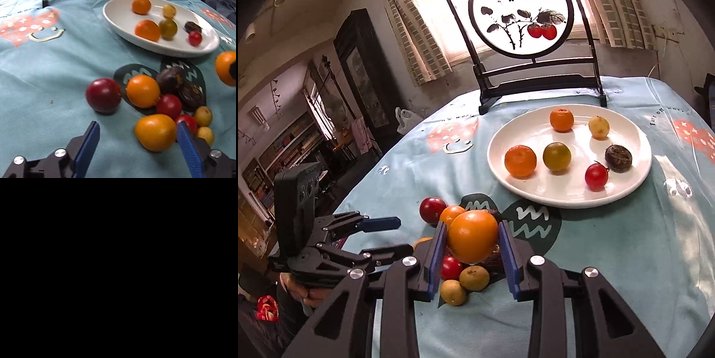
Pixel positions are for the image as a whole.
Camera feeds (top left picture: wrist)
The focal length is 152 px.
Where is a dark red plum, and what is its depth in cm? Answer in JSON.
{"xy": [103, 95], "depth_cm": 14.9}
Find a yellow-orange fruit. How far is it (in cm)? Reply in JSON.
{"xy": [155, 132], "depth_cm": 13.1}
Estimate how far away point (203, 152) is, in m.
0.077
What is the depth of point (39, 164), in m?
0.063
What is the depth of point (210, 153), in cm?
7.4
